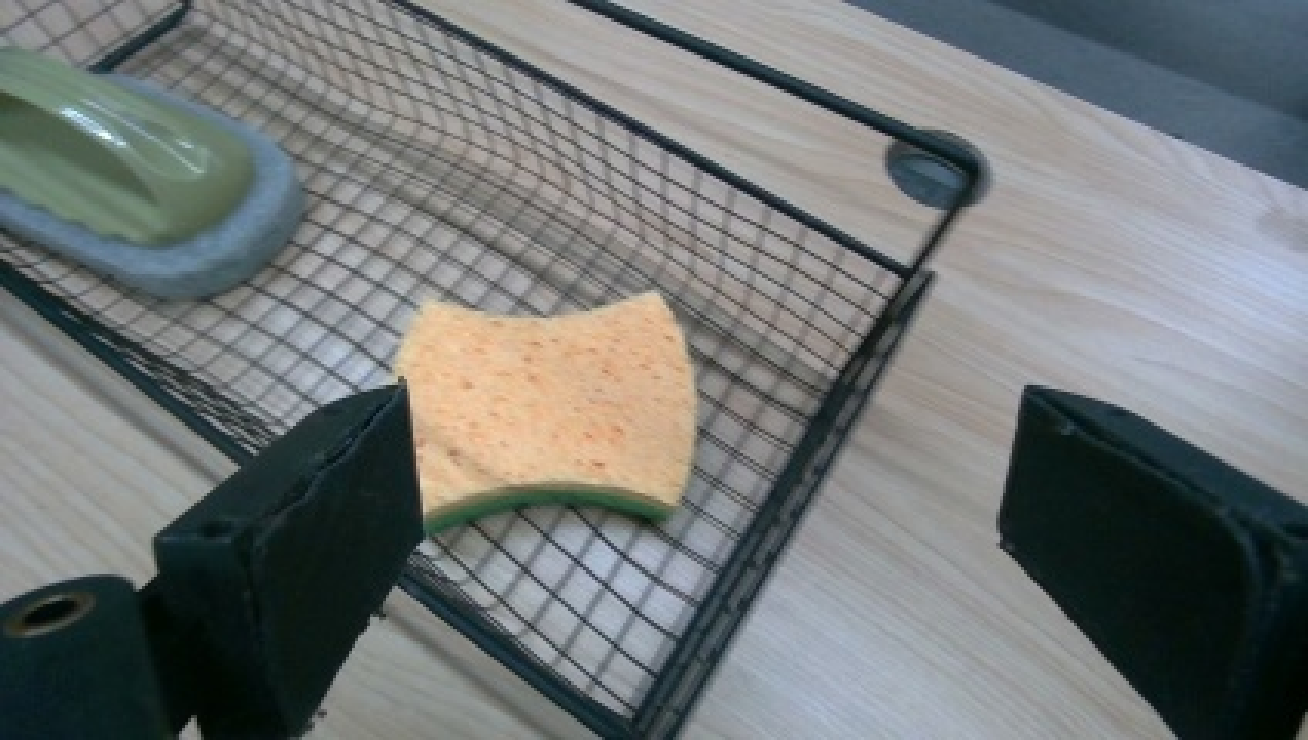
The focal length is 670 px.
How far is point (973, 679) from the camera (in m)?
0.210
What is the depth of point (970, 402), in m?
0.254
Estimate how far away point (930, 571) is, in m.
0.225
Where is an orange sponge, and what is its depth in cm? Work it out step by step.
Position in the image: (547, 405)
Opposite edges: (541, 319), (551, 500)
Span in the image = √((551 − 541)² + (500 − 319)²) = 181 px
Actual span ≈ 6.1 cm
Depth = focal length × actual span ÷ span in the image = 670 × 6.1 ÷ 181 = 22.6 cm
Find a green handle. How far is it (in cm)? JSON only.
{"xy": [112, 161], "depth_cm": 23.9}
